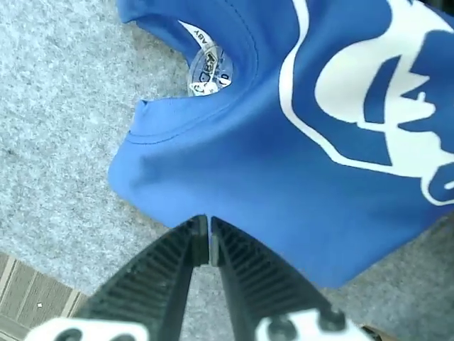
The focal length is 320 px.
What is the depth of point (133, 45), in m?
0.194
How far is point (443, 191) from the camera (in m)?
0.143
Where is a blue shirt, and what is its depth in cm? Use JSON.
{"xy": [322, 153], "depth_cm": 15.5}
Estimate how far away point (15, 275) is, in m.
1.072
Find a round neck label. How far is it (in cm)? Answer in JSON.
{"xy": [211, 67], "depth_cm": 17.4}
